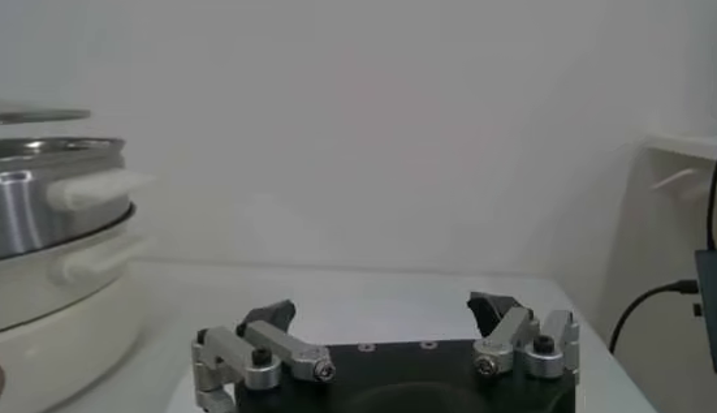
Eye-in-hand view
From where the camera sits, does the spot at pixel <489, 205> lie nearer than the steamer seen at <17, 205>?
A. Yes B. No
B.

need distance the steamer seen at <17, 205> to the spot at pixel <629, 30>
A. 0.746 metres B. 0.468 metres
A.

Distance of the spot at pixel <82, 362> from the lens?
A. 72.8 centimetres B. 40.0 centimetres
B.

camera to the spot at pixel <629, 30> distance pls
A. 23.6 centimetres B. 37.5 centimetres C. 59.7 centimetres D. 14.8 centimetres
C.

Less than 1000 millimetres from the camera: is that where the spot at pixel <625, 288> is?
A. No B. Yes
B.

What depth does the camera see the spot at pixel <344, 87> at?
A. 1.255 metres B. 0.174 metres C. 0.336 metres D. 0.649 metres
D.

